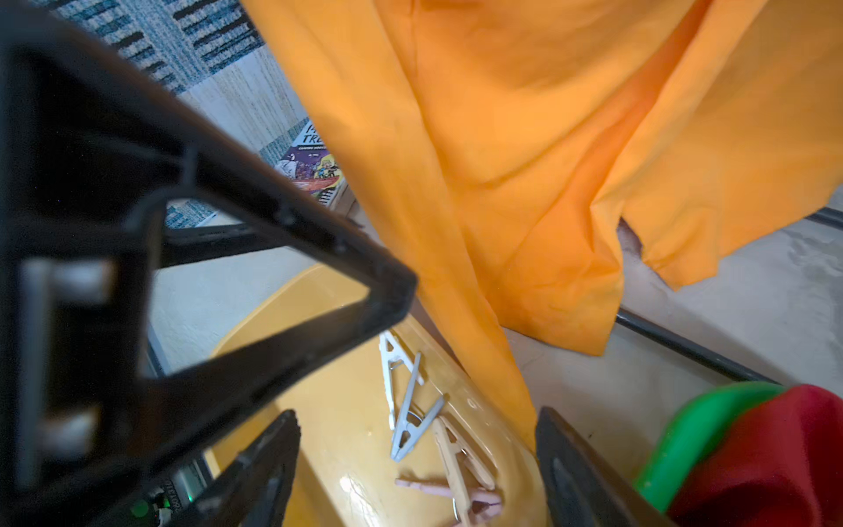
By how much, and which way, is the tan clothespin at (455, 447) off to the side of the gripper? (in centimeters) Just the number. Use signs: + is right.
+3
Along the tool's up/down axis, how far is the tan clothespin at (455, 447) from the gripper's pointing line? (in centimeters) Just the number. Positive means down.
+14
